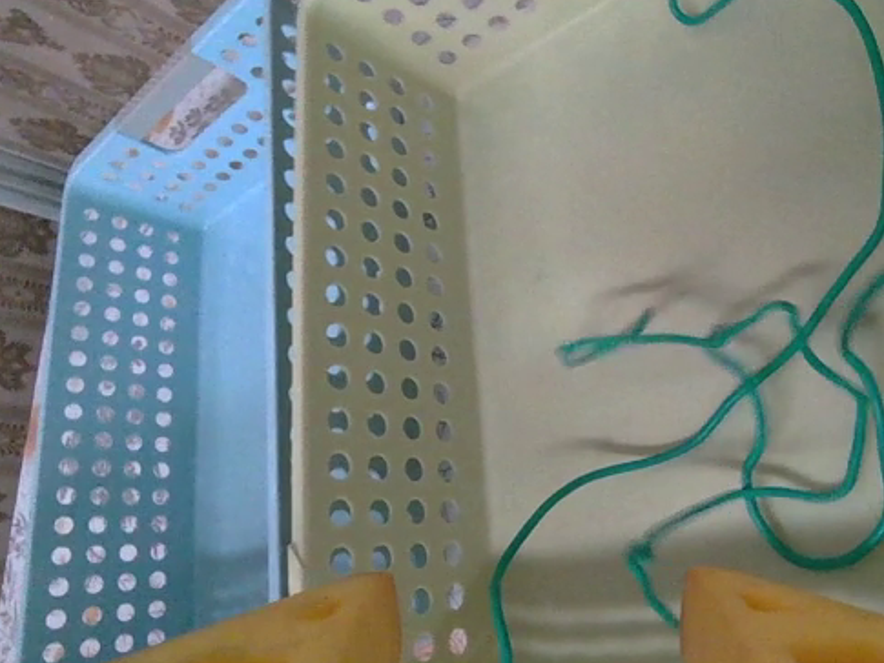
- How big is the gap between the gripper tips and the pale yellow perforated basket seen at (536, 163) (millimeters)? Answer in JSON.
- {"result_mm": 225}
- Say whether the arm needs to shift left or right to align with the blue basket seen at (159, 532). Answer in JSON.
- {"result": "left"}
